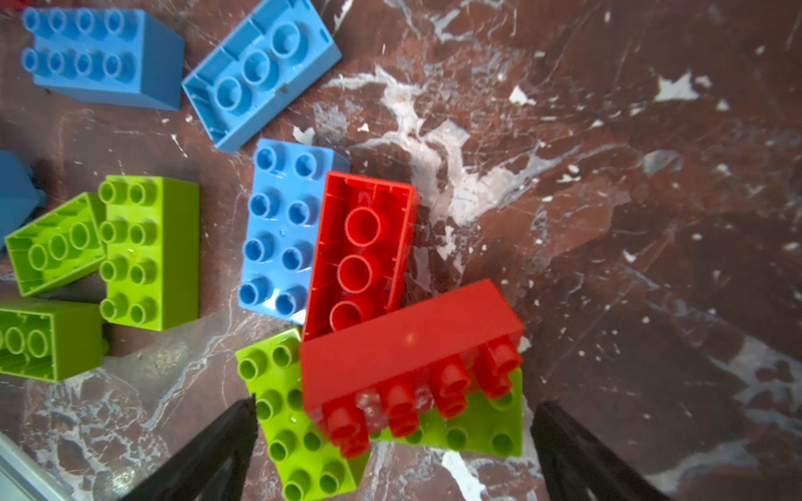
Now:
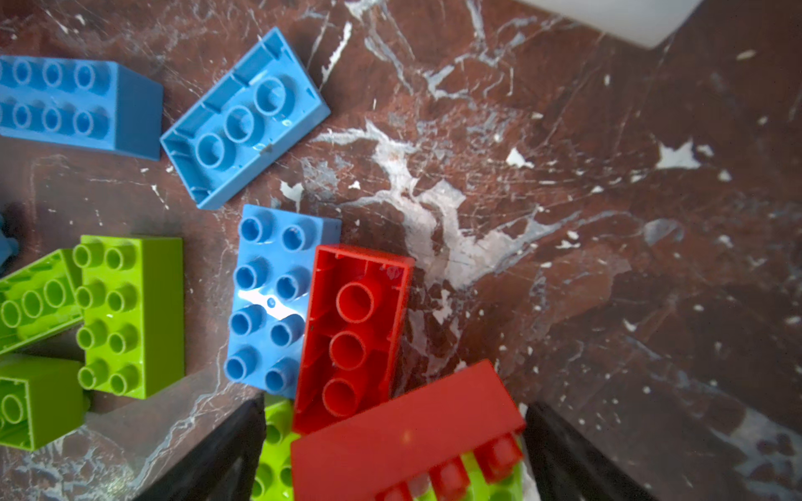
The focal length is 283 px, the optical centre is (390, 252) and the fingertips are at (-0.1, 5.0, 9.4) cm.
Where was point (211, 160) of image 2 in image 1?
[228, 104]
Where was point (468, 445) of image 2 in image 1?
[468, 345]
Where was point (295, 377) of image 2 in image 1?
[305, 301]
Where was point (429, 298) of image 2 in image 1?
[433, 235]
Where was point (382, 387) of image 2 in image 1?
[388, 307]
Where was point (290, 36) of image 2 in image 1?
out of view
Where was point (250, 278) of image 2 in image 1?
[263, 207]
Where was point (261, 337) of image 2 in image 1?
[273, 264]
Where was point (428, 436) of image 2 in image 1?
[430, 337]
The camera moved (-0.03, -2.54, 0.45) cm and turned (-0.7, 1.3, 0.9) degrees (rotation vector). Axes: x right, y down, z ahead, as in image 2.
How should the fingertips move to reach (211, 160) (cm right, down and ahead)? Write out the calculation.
Same point in image 1: (228, 104)
Lens distortion: small
With the camera's turn undone = (228, 104) rotated by (0.7, -1.3, -0.9) degrees = (216, 100)
Shift in y = 100 - 160 = -60 px
Pixels from centre = 100 - 252 = -152 px
Depth = (focal length * move down - pixels from centre * move ahead) / shift = (283 * (-2.54) - (-152) * 0.45) / (-60) = (-718.82 - (-68.4)) / (-60) = -650.42 / (-60) = 10.8 cm
Right of the camera ≈ -6.8 cm
Down from the camera ≈ -3.3 cm
From the fingertips = (right, down, depth) - fingertips = (-6.8, -3.3, 10.8) - (-0.1, 5.0, 9.4) = (-6.7, -8.3, 1.4) cm
Between the fingers? no
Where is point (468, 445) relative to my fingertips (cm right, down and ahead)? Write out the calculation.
Same point in image 1: (468, 345)
Lens distortion: small
With the camera's turn undone = (468, 345) rotated by (0.7, -1.3, -0.9) degrees = (462, 339)
Shift in y = 339 - 445 = -106 px
Pixels from centre = 339 - 252 = 87 px
Depth = (focal length * move down - pixels from centre * move ahead) / shift = (283 * (-2.54) - 87 * 0.45) / (-106) = (-718.82 - 39.15) / (-106) = -757.97 / (-106) = 7.2 cm
Right of the camera ≈ 2.0 cm
Down from the camera ≈ 4.6 cm
From the fingertips = (right, down, depth) - fingertips = (2.0, 4.6, 7.2) - (-0.1, 5.0, 9.4) = (2.1, -0.4, -2.2) cm
Between the fingers? maybe
